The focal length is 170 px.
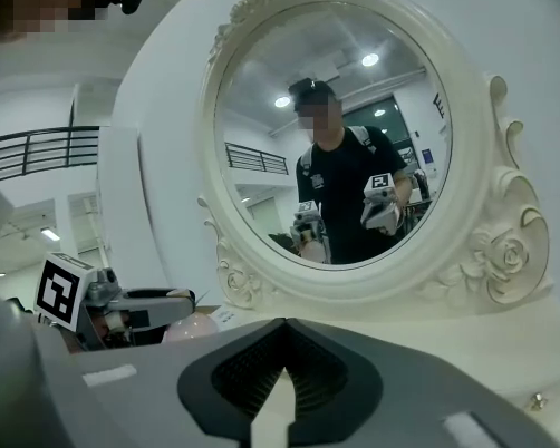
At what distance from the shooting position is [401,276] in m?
0.189

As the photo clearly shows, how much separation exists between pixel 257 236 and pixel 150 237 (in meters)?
0.835

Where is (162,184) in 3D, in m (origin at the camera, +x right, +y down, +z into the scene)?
(-0.526, -0.184, 0.678)

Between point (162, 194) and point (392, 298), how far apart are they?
0.892 meters

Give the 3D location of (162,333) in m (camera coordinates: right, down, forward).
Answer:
(-0.171, 0.152, 0.186)

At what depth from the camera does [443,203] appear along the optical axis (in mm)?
163

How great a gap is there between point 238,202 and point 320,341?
14.09 inches

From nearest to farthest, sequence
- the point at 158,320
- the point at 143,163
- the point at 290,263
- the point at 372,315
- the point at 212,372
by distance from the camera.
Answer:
the point at 212,372
the point at 158,320
the point at 372,315
the point at 290,263
the point at 143,163

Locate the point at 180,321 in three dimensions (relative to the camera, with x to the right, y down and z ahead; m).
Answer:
(-0.132, 0.123, 0.182)

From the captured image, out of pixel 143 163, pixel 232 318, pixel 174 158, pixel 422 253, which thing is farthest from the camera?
pixel 143 163

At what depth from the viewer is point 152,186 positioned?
0.770 m

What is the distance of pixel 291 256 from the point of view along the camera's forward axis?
33.1cm

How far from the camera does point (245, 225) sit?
372 millimetres

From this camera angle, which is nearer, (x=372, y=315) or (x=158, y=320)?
(x=158, y=320)

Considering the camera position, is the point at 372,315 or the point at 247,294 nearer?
the point at 372,315

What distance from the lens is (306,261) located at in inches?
12.24

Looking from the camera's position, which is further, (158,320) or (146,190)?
(146,190)

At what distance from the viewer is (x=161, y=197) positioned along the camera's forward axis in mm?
705

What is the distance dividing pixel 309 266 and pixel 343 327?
0.124m

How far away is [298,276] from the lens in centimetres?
28.5

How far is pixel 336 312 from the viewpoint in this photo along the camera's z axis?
0.851 ft

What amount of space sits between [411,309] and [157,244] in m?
1.100

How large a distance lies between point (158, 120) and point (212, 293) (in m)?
0.801
